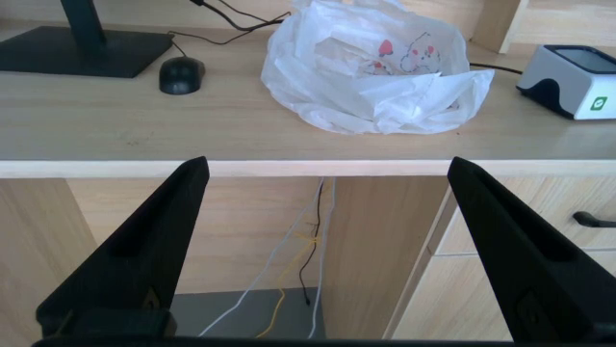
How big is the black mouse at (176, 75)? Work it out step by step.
True span ≈ 5.4 cm
Edges: (159, 75), (203, 75)
Span in the image = 203 − 159 = 44 px
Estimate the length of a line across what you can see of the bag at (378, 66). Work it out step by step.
True span ≈ 24.0 cm
Edges: (264, 66), (469, 66)
Span in the image = 469 − 264 = 205 px
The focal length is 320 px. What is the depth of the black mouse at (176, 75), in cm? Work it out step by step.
Depth = focal length × true span / span in the image = 320 × 5.4 / 44 = 39.3 cm
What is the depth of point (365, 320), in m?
0.663
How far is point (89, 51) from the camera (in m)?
0.481
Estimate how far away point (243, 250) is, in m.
1.056
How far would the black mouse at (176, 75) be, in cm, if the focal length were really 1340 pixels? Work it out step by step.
Depth = focal length × true span / span in the image = 1340 × 5.4 / 44 = 164.5 cm
